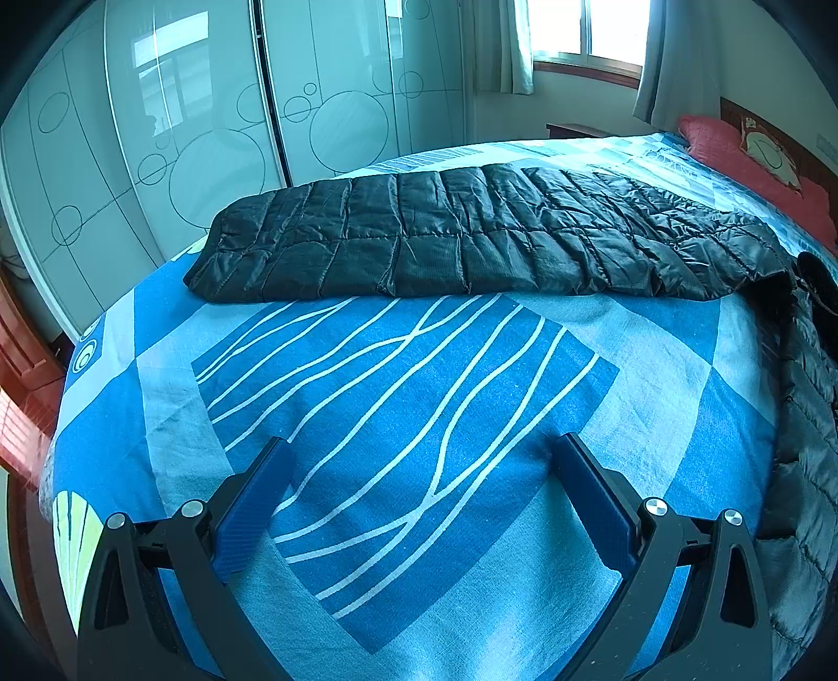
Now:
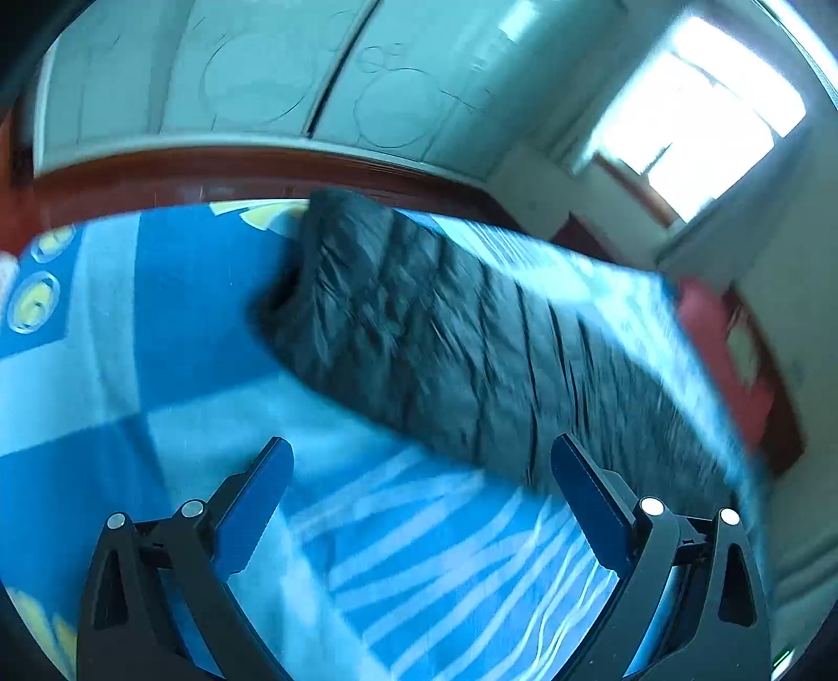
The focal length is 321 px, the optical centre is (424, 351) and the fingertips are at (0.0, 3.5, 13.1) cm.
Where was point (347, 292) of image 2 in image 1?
[241, 246]
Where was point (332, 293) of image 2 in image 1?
[231, 251]
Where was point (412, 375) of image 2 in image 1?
[277, 262]
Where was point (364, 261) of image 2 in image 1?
[249, 225]
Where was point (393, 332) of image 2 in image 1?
[267, 248]
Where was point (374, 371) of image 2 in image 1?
[250, 273]
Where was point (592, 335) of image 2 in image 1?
[498, 171]
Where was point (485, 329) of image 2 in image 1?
[349, 211]
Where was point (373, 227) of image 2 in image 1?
[256, 206]
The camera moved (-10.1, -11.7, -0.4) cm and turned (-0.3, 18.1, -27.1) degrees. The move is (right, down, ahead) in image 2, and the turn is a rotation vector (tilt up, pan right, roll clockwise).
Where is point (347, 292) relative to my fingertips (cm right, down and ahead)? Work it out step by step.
In image 1: (241, 246)
Lens distortion: too large to triangulate
Depth by eye ≈ 15.7 cm
Right of the camera = (x - centre x) · depth / focal length = (347 - 424) · 15.7 / 321 = -3.8 cm
Down from the camera = (y - centre y) · depth / focal length = (292 - 351) · 15.7 / 321 = -2.9 cm
From the fingertips = (right, down, depth) - fingertips = (-3.8, -2.9, 15.7) - (0.0, 3.5, 13.1) = (-3.8, -6.4, 2.6) cm
Would closing now pinch that exact spot? no
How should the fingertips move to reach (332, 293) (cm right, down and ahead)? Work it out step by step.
In image 1: (231, 251)
Lens distortion: too large to triangulate
Depth by eye ≈ 15.2 cm
Right of the camera ≈ -4.5 cm
Down from the camera ≈ -2.8 cm
From the fingertips = (right, down, depth) - fingertips = (-4.5, -2.8, 15.2) - (0.0, 3.5, 13.1) = (-4.5, -6.3, 2.1) cm
Would closing now pinch that exact spot? no
